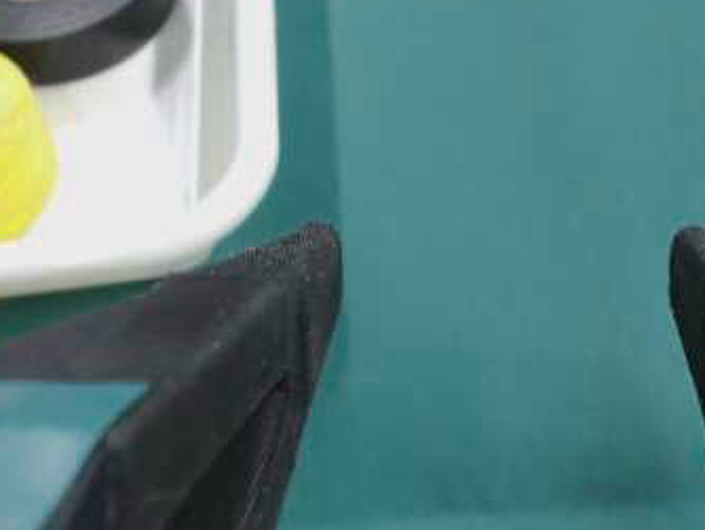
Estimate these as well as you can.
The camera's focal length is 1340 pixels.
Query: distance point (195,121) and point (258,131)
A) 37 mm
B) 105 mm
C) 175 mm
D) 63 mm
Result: D
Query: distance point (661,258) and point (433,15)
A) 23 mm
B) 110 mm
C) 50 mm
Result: B
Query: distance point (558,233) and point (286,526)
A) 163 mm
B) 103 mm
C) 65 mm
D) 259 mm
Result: B
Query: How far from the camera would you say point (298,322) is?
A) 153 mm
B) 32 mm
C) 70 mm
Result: A
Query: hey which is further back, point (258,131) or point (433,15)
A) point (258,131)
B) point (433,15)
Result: B
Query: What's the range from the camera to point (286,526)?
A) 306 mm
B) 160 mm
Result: A
